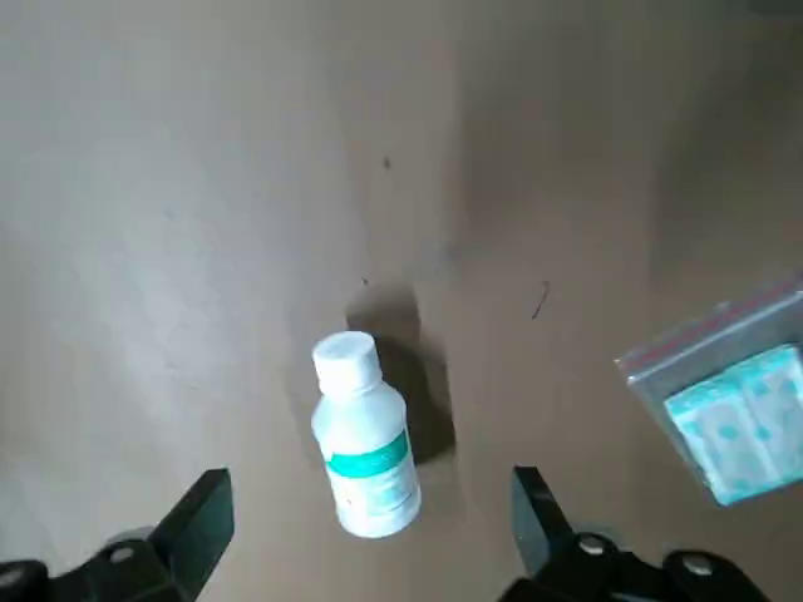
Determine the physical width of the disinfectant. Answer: 4.3 centimeters
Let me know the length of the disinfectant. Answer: 10.5 centimeters
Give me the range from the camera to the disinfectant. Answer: 22.3 centimeters
